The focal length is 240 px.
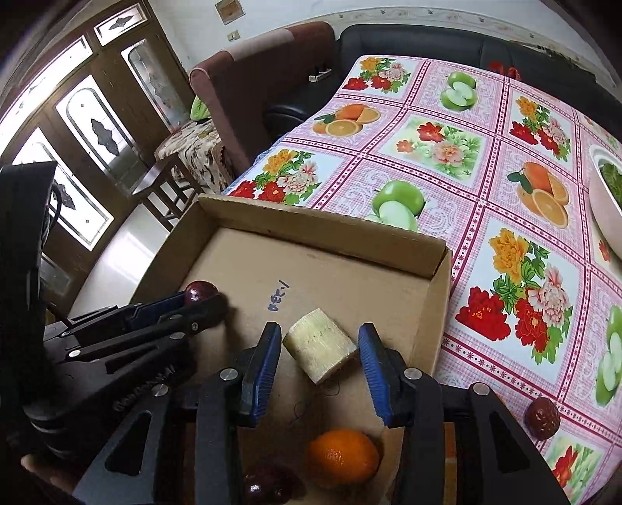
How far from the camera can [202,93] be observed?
2.700 ft

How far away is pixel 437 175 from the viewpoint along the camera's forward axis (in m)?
0.19

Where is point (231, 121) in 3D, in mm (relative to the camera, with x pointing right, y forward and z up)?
(-416, 956, 710)

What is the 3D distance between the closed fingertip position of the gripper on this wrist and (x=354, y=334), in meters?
0.02

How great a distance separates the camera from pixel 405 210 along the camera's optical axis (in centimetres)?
17.8

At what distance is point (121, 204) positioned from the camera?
6.716 ft

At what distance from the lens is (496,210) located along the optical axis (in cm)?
15.5

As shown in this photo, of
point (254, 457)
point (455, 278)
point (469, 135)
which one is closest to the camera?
point (254, 457)

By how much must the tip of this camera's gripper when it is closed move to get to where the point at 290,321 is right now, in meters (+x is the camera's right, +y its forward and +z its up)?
(-0.019, 0.023, 0.001)

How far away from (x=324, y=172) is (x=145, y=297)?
20.2cm

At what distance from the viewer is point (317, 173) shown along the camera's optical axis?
0.737 feet

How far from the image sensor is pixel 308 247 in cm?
17.8

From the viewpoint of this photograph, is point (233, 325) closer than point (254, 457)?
No

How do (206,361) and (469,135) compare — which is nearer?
(206,361)

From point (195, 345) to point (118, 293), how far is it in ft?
7.09

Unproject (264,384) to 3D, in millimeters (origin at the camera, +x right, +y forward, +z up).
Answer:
(-19, 77, -42)

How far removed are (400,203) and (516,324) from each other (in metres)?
0.13

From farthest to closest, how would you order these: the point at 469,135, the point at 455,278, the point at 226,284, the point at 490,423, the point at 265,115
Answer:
the point at 265,115 > the point at 469,135 > the point at 226,284 > the point at 455,278 > the point at 490,423

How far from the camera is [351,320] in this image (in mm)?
144

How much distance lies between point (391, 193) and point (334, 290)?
98 millimetres

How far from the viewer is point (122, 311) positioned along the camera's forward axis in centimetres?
12.0

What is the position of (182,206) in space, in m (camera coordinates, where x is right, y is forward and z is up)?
(-1.043, 1.608, 0.471)

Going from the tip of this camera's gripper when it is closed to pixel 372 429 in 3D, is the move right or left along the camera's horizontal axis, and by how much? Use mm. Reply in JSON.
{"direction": "right", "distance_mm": 29}

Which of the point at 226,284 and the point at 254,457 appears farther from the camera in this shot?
the point at 226,284

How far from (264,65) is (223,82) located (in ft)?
0.83

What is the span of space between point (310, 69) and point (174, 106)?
6.910 ft

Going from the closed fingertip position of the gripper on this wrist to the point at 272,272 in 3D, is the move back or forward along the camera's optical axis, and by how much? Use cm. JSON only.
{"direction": "forward", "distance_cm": 4.5}
